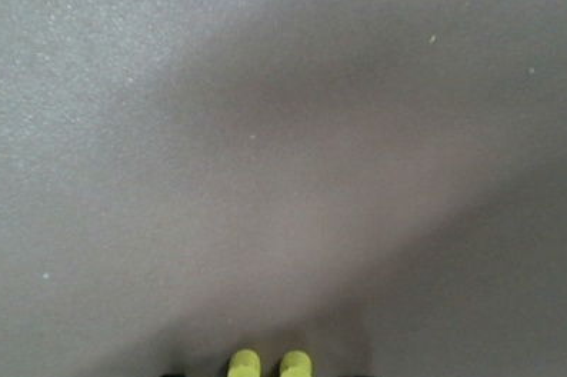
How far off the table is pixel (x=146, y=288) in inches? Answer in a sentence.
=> It's 0.0 in up.
